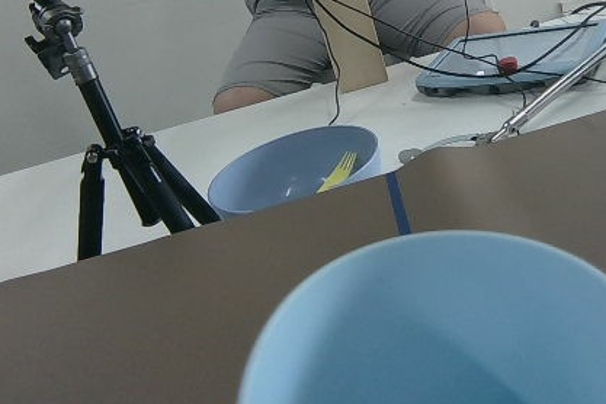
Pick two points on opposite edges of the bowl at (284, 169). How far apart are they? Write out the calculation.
Physical size: about 19.3 cm
Opposite edges: (208, 192), (376, 142)
Apparent size = sqrt((376 - 208)^2 + (192 - 142)^2) = 175 px
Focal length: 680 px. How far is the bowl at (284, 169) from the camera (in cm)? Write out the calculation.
Distance from the camera = focal length * physical size / apparent size = 680 * 19.3 / 175 = 75.0 cm
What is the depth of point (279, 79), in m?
1.41
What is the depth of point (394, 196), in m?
0.61
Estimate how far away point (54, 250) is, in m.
0.93
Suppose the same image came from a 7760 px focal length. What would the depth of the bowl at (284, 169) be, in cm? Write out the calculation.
Distance from the camera = focal length * physical size / apparent size = 7760 * 19.3 / 175 = 855.8 cm
